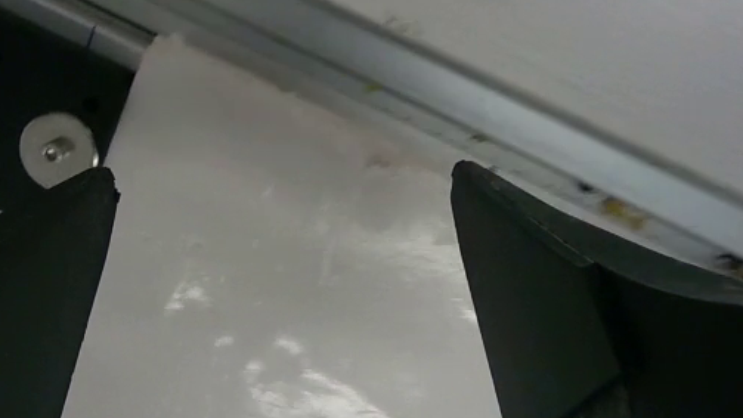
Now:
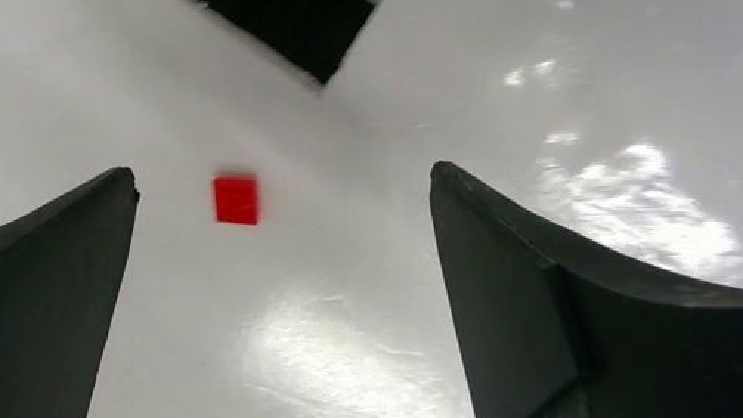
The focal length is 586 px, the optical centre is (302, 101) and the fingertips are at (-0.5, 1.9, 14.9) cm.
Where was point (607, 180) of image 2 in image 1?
[268, 370]
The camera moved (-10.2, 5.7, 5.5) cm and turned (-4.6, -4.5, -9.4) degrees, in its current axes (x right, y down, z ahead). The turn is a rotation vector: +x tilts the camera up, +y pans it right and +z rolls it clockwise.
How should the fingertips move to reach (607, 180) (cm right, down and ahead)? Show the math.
In image 1: (268, 370)
Lens distortion: small
With the camera's turn undone = (268, 370) rotated by (4.6, 4.5, 9.4) degrees = (276, 309)
Disparity in x = 276 - 607 = -331 px
Pixels from centre = 276 - 302 = -26 px
Depth = (focal length * move right - pixels from centre * move ahead) / disparity = (586 * (-10.2) - (-26) * 5.5) / (-331) = (-5977.2 - (-143)) / (-331) = -5834.2 / (-331) = 17.6 cm
Right of the camera = (x - centre x) * depth / focal length = (607 - 302) * 17.6 / 586 = 9.2 cm
Down from the camera = (y - centre y) * depth / focal length = (180 - 101) * 17.6 / 586 = 2.4 cm
Offset = (right, down, depth) - fingertips = (9.2, 2.4, 17.6) - (-0.5, 1.9, 14.9) = (9.7, 0.5, 2.7) cm
Would closing now pinch that exact spot? no
